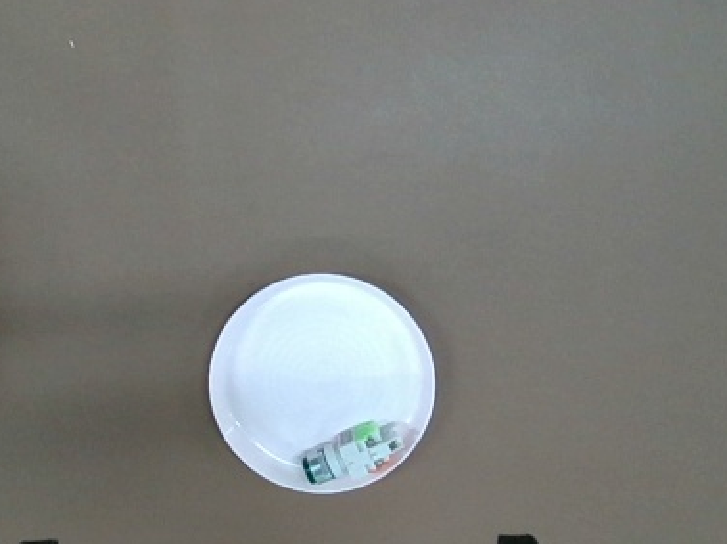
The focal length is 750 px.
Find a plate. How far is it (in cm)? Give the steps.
Position in the image: (321, 355)
Edges: (210, 384), (434, 384)
Apparent size = 434 − 210 = 224 px
Real size ≈ 18.4 cm
Depth = focal length × real size / apparent size = 750 × 18.4 / 224 = 61.6 cm
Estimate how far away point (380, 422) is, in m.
0.620
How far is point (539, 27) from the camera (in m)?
0.579
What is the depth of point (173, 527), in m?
0.642
